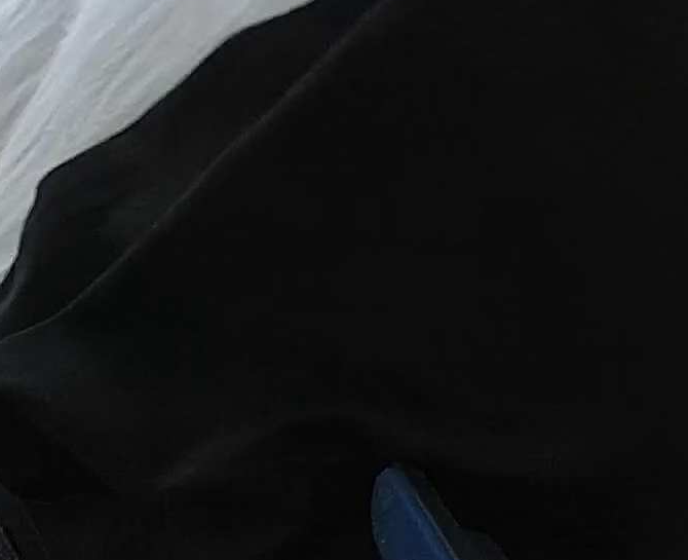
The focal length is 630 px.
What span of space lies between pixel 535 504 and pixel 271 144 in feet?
0.291

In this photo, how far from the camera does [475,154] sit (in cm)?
12.0

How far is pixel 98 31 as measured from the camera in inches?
11.48

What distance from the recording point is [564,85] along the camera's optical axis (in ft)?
0.379

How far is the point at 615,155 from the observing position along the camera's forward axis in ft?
0.363

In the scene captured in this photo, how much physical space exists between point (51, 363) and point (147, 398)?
0.028 meters

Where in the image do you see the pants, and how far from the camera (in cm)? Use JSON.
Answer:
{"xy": [535, 309], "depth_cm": 11.4}

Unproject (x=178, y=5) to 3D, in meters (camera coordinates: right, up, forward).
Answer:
(-0.066, 0.119, 0.249)

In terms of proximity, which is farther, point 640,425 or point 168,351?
point 168,351

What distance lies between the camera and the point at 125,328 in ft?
0.483

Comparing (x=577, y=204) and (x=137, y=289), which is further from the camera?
(x=137, y=289)

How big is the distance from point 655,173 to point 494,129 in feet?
0.108

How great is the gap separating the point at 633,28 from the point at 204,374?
0.120 m

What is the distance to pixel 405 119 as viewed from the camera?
125 mm

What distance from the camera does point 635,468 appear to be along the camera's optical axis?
9.9cm

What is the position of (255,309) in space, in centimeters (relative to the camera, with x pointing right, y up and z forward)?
(-1.9, -0.6, 13.6)

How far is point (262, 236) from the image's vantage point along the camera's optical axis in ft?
0.440
